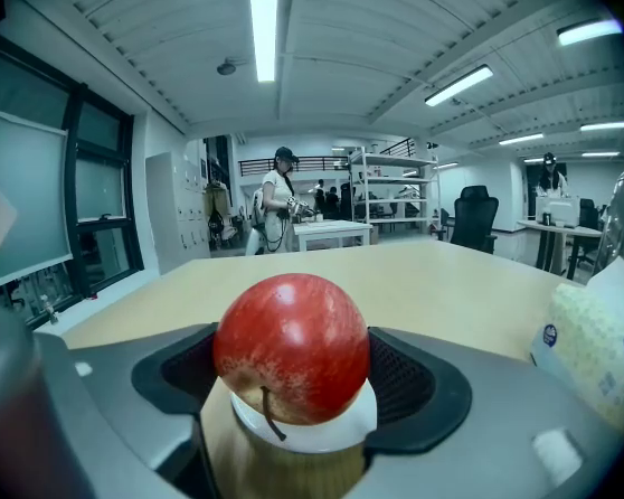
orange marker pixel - not in view
